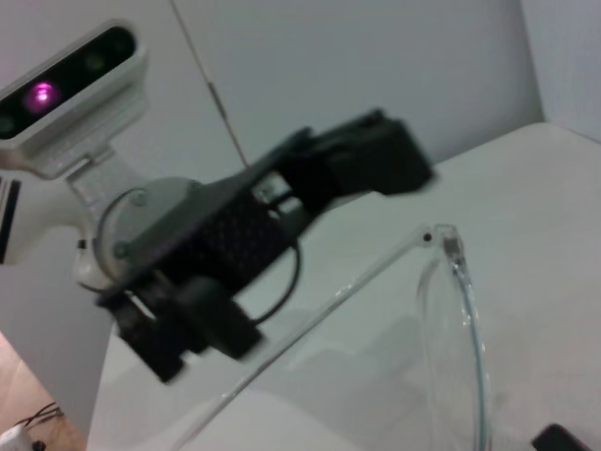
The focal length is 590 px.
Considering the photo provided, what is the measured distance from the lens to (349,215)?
737 millimetres

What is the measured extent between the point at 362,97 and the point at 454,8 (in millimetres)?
143

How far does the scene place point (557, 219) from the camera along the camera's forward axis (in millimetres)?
587

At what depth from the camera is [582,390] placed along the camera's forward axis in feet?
1.329

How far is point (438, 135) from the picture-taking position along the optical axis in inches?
29.74

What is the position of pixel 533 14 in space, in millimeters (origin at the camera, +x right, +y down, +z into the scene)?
(268, -243, 689)

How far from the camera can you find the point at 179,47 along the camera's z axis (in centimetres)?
63.8

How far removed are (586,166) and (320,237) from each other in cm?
30.4

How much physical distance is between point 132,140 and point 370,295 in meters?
0.315

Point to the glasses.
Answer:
[452,311]

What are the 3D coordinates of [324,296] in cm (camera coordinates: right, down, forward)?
(2.4, 7.3, 60.8)

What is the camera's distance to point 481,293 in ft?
1.734

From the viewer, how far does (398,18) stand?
0.678 meters

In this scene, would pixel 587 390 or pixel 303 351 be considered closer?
pixel 587 390

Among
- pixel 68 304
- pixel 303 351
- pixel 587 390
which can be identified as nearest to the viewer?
pixel 587 390

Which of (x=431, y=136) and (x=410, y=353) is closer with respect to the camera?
(x=410, y=353)

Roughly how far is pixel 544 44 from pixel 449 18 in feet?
0.383

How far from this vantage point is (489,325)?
1.614 ft
